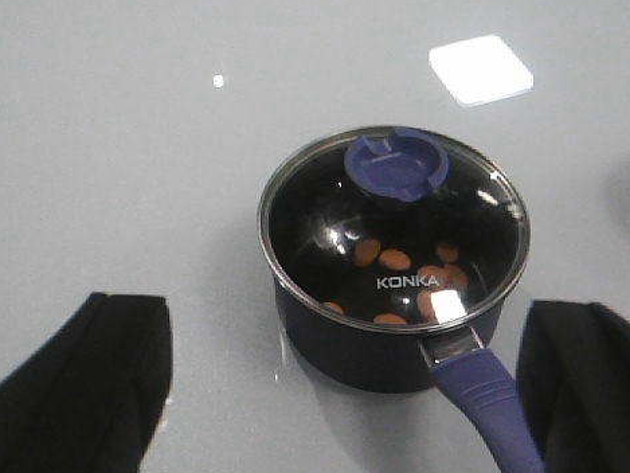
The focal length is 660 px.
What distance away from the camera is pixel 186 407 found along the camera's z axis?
433mm

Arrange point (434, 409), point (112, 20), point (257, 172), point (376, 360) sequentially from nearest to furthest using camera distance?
point (376, 360) < point (434, 409) < point (257, 172) < point (112, 20)

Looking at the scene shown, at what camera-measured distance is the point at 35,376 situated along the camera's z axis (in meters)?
0.084

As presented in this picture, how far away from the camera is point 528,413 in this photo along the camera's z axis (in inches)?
4.20

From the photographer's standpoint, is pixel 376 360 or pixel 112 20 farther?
pixel 112 20

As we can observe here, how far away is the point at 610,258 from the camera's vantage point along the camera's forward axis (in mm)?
500

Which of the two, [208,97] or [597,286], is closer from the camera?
[597,286]

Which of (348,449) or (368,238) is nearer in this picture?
(348,449)

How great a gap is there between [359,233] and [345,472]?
6.53 inches

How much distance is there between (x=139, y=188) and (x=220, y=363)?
7.30 inches

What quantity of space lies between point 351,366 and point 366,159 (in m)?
0.127

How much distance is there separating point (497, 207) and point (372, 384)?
140mm

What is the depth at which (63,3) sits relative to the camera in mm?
741

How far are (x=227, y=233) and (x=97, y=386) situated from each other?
0.445 meters

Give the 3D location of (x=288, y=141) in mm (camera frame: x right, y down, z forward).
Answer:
(-24, -86, 593)

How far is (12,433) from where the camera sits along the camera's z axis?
7.5 centimetres

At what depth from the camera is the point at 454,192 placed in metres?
0.448

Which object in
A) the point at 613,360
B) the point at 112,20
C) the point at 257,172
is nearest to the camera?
the point at 613,360

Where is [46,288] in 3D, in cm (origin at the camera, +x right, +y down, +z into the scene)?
(-19.6, 3.7, 49.7)

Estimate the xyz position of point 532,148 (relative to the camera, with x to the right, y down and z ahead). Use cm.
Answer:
(19.5, -7.9, 58.0)

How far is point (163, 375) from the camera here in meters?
0.100

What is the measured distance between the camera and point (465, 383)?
346mm

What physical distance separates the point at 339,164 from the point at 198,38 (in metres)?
0.311
